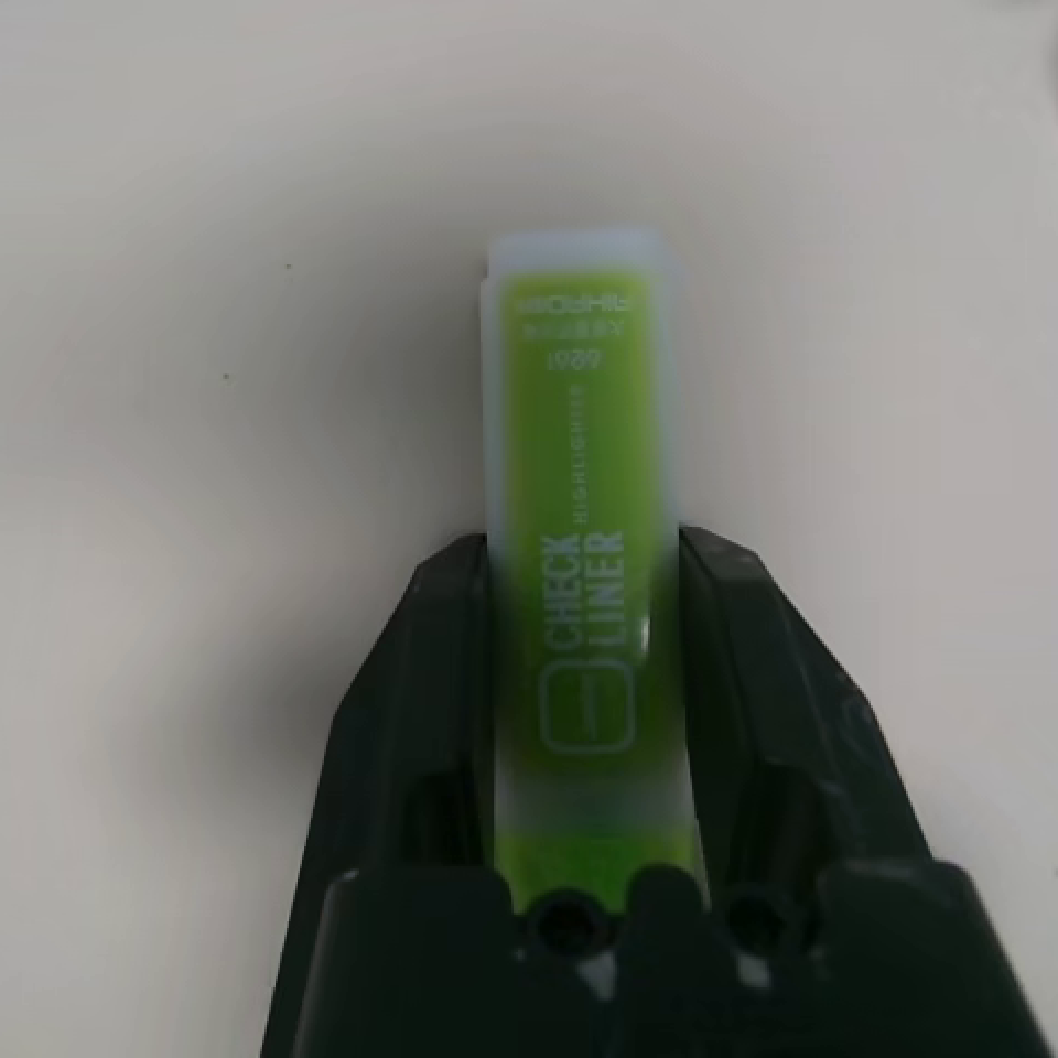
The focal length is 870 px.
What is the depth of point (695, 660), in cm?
10.1
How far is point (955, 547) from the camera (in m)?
0.126
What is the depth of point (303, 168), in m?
0.127
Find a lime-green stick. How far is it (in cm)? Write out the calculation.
Location: (585, 441)
Edges: (495, 578), (676, 566)
Span in the image = √((676 − 495)² + (578 − 566)²) = 181 px
Actual span ≈ 2.2 cm
Distance = focal length × actual span / span in the image = 870 × 2.2 / 181 = 10.6 cm
